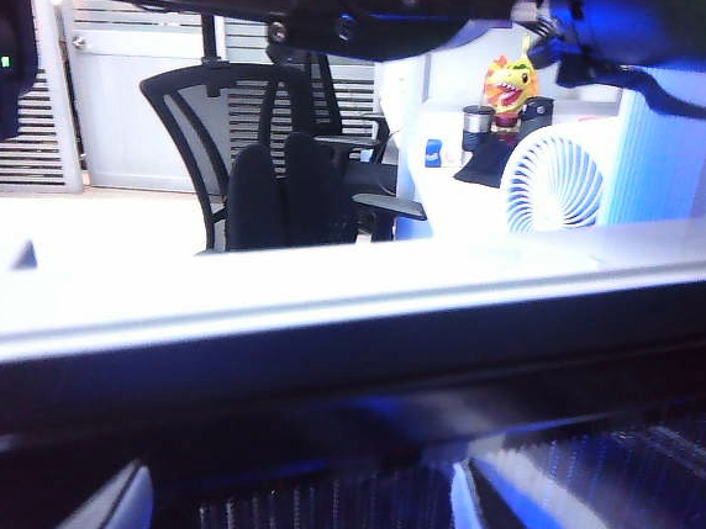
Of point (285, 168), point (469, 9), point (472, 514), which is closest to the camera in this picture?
point (472, 514)

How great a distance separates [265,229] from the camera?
1.331 m

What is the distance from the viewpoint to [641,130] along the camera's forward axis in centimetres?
34.6

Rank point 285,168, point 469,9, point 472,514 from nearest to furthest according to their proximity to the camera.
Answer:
point 472,514, point 469,9, point 285,168

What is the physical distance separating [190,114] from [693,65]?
3.945 feet

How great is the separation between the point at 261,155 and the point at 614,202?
1.015 metres

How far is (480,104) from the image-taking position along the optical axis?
1.432 metres

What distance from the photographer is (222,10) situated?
0.172m

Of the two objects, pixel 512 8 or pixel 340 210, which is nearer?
pixel 512 8

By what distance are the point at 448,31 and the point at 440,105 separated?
136.9 cm

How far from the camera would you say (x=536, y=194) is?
62.3cm

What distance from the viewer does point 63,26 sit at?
2756mm

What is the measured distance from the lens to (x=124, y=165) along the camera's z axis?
3.027 meters

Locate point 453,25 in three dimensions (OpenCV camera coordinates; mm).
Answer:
(26, -62, 143)

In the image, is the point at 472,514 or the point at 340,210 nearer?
the point at 472,514

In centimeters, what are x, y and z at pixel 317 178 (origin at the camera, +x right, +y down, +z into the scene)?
(-8.8, -21.7, 140.2)

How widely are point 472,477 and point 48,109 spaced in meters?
3.293

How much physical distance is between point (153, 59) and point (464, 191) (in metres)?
2.135

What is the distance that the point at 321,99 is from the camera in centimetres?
208.1

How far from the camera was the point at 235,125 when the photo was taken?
55.05 inches

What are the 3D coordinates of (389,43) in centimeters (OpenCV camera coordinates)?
(1.0, -6.0, 15.1)

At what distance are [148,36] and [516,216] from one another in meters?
2.642

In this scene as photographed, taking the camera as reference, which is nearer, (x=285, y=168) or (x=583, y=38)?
(x=583, y=38)
